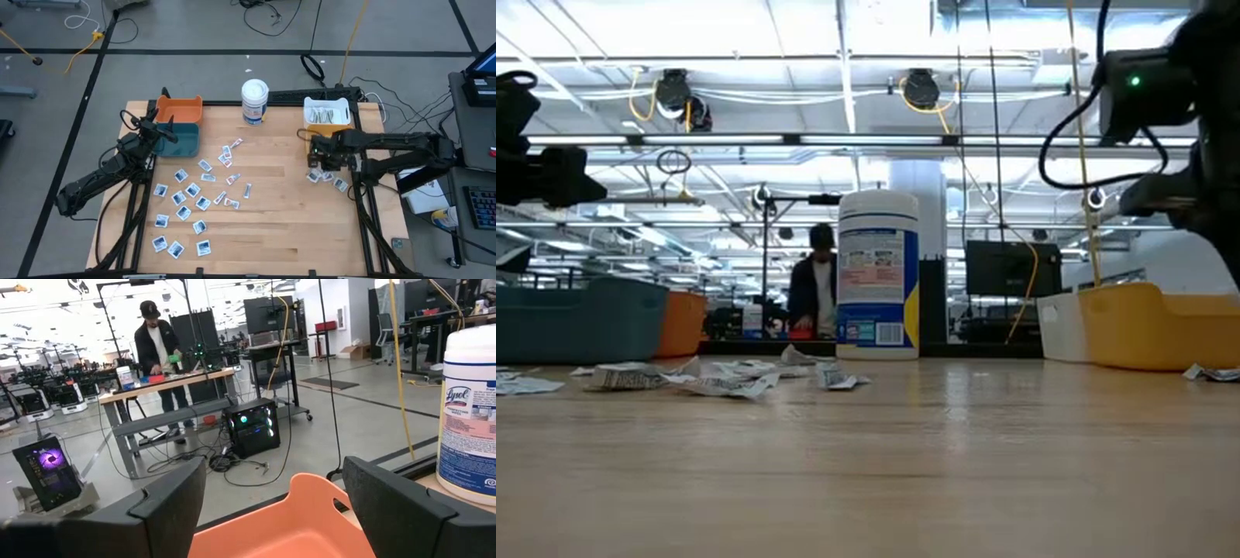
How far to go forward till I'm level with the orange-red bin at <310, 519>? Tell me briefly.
It's 15.2 centimeters.
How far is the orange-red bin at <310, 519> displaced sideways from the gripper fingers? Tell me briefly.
It's 6.4 centimeters to the right.
